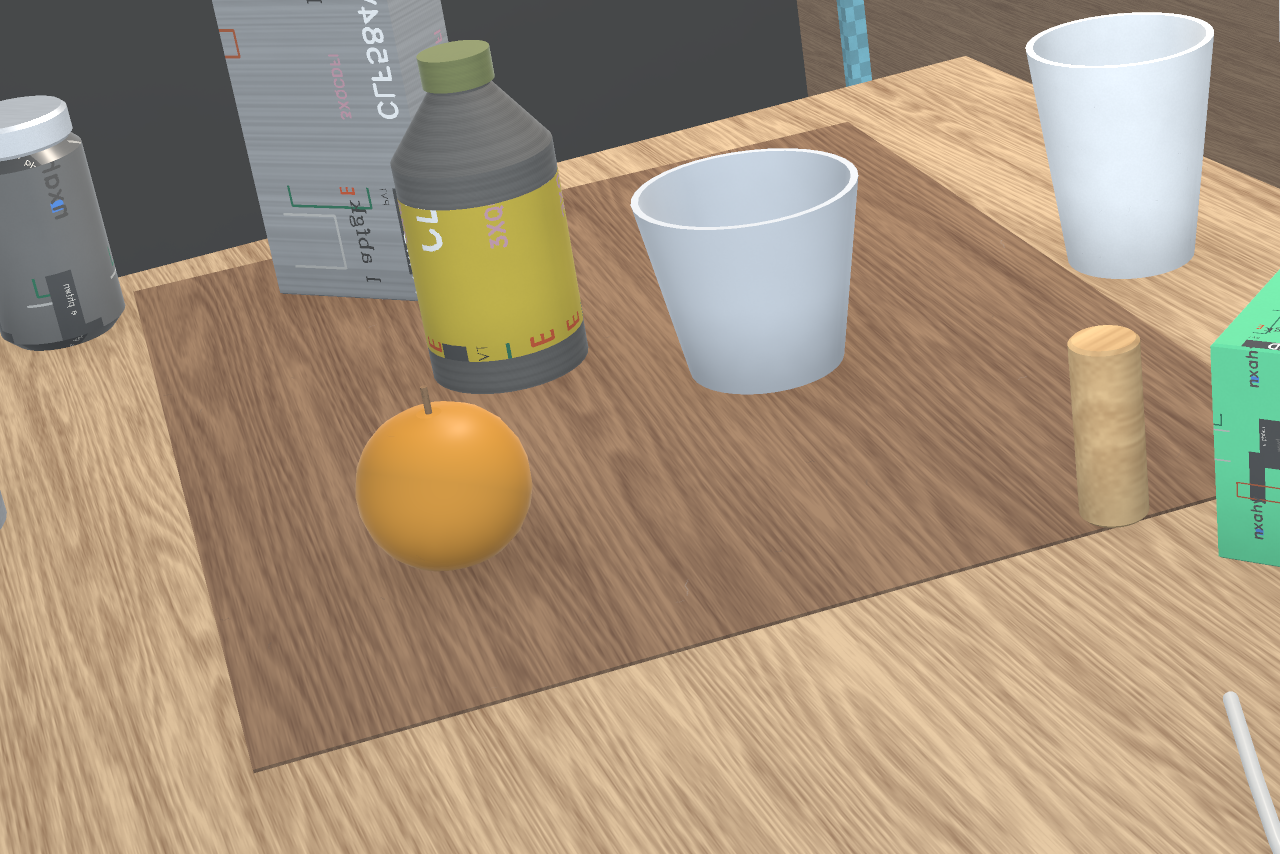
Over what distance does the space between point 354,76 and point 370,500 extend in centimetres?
29.3

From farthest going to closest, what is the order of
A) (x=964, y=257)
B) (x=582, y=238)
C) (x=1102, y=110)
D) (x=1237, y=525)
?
(x=582, y=238) > (x=964, y=257) > (x=1102, y=110) > (x=1237, y=525)

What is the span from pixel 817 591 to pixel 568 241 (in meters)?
0.248

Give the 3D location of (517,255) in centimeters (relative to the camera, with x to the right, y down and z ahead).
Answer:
(-5.0, -7.0, 89.6)

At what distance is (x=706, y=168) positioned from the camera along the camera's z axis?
3.000 feet

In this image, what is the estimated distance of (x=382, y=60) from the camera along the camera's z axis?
0.976m

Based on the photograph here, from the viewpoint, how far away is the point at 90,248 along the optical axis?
103.5cm

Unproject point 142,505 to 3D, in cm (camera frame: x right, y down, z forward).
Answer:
(-19.8, 3.1, 87.4)

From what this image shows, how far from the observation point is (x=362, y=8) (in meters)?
0.968

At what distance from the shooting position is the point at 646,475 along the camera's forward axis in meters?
0.829

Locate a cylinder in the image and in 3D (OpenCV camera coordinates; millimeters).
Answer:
[1109,425], at (155, 0, 724)

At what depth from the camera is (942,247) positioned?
0.994m

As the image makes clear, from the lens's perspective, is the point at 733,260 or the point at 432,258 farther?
the point at 432,258

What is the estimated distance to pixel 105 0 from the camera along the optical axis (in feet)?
4.379

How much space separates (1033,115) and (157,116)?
0.555m

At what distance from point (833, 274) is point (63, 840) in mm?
370

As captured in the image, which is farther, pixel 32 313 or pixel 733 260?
pixel 32 313

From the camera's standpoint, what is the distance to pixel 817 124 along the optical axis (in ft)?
3.888
